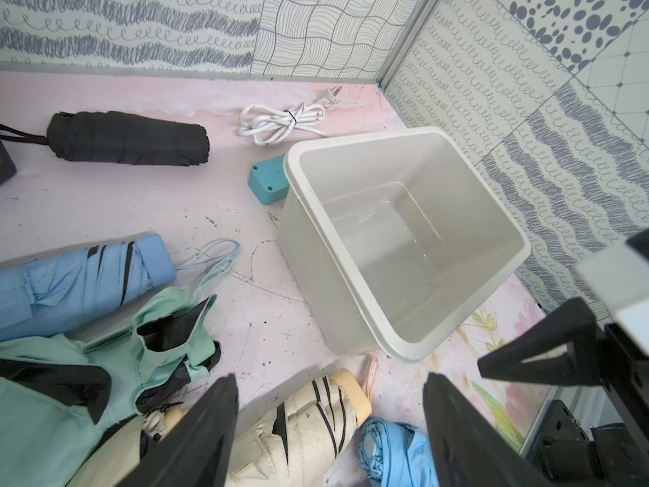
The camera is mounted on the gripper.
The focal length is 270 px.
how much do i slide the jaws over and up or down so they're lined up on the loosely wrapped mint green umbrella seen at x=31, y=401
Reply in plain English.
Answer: Translate 17.6 centimetres left and 6.5 centimetres down.
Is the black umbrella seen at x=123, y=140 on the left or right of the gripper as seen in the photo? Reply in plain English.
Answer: Left, no doubt.
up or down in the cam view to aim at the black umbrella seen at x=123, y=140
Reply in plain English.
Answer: Camera frame says up.
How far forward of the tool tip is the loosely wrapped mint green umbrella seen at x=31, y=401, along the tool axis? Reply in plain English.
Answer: Looks like 4.0 centimetres.
